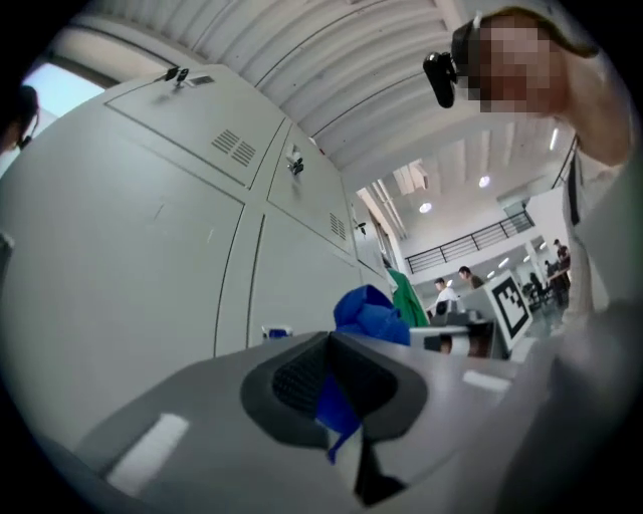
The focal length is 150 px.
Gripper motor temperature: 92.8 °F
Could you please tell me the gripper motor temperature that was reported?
92.8 °F
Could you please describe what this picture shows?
A fisheye view from a gripper shows its dark jaws, pale cabinets with doors, some bright fabric, and people in a large indoor space with a balcony.
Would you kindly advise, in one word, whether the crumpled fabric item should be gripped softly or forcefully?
Softly
When you look at this picture and think about how far things are from the camera, which would you say is nearer, the cloth @ [370, 313] or the surface at [306, 226]?
The cloth @ [370, 313]
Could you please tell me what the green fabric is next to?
The pale cabinets
camera to the surface at [416, 296] distance pls
46.3 inches
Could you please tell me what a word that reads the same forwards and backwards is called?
A palindrome
